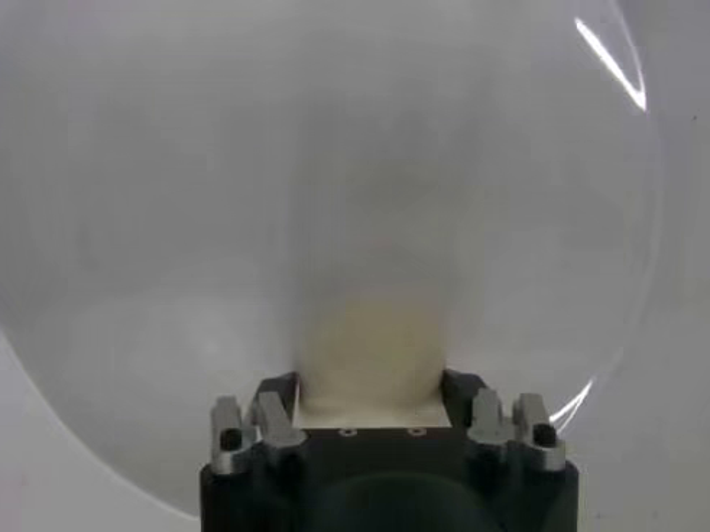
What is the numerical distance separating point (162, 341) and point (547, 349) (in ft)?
0.662

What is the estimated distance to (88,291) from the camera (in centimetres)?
20.4

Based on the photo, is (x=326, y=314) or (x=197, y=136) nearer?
(x=197, y=136)

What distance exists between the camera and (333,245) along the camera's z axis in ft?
0.761

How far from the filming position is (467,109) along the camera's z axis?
24.0cm

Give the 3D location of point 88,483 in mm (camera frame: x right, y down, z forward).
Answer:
(-124, 101, 217)

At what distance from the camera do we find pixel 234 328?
0.225 m

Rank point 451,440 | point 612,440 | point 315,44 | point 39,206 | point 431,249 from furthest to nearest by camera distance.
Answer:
point 612,440, point 431,249, point 315,44, point 39,206, point 451,440

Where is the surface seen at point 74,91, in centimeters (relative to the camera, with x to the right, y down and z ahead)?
(-11.4, -7.0, 19.1)

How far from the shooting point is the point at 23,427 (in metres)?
0.208

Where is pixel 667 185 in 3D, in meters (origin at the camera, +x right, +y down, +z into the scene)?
(0.182, -0.047, 0.279)

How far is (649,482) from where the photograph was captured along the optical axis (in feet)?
0.986

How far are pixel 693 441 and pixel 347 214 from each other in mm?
272

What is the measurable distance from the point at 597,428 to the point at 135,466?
25.7 centimetres

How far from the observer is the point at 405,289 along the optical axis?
9.51 inches

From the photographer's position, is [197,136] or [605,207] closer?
[197,136]

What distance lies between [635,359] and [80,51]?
1.076ft

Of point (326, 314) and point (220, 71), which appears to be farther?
point (326, 314)

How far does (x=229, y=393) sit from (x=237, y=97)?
13.7 cm

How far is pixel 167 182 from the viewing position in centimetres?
20.9

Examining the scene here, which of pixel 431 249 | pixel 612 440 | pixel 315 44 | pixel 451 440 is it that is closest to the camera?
pixel 451 440

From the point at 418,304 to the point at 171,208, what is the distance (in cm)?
12.7

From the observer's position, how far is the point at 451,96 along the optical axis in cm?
23.7
